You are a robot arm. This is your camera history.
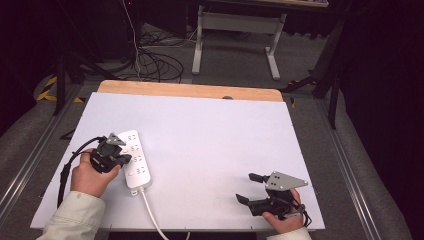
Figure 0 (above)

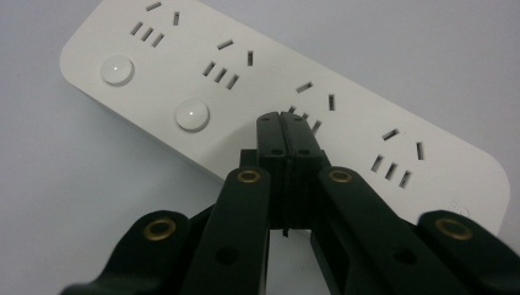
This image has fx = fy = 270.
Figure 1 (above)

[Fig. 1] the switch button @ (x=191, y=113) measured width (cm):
1.4
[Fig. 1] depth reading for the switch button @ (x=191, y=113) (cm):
11.5
